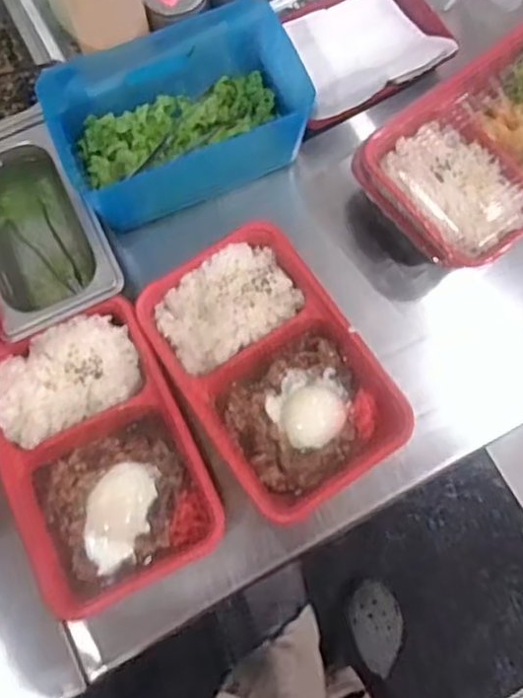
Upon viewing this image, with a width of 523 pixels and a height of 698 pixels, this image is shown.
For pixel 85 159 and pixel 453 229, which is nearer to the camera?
pixel 453 229

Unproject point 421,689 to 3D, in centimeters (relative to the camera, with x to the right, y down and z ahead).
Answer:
(27.2, 57.1, 130.4)

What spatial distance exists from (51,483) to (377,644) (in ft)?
2.770

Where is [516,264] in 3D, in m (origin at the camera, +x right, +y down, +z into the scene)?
(0.228, -0.077, 0.627)

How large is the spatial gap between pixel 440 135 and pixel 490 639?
3.336 feet

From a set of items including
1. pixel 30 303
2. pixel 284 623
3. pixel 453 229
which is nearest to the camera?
pixel 453 229

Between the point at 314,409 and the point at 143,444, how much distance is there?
0.465ft

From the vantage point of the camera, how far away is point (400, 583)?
1.340m

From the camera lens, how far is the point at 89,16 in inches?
21.84

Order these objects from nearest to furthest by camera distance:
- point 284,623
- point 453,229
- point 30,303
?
point 453,229, point 30,303, point 284,623

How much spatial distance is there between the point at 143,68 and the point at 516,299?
39.9 cm

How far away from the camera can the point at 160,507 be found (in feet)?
1.860

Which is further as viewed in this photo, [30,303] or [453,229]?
[30,303]

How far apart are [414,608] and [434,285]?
0.860m

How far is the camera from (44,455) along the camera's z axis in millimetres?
565

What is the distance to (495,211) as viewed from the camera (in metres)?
0.552

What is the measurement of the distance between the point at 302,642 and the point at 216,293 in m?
0.732

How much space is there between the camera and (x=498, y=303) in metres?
0.637

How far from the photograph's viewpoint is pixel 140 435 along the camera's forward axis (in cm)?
58.9

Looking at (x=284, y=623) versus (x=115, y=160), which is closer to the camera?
(x=115, y=160)

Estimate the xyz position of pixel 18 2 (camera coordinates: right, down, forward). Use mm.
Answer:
(-228, -323, 616)

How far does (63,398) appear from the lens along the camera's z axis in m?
0.567

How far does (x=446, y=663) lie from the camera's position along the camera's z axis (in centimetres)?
130.5
